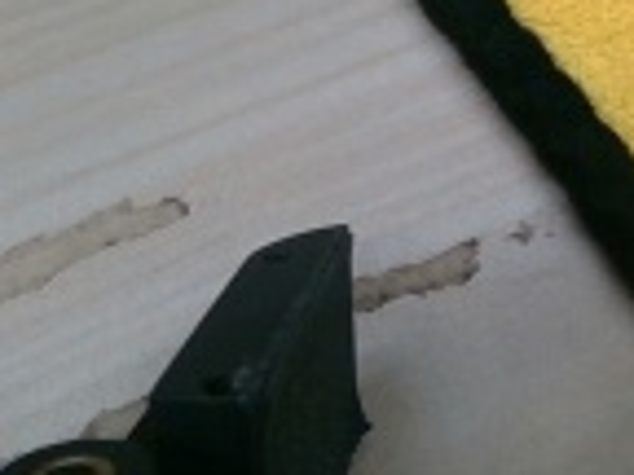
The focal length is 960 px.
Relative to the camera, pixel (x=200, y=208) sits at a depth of 0.126 m.
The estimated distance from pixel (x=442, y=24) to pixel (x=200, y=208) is 0.042 m.
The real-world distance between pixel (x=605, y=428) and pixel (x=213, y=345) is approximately 0.051 m.
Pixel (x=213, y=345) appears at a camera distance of 0.076 m.
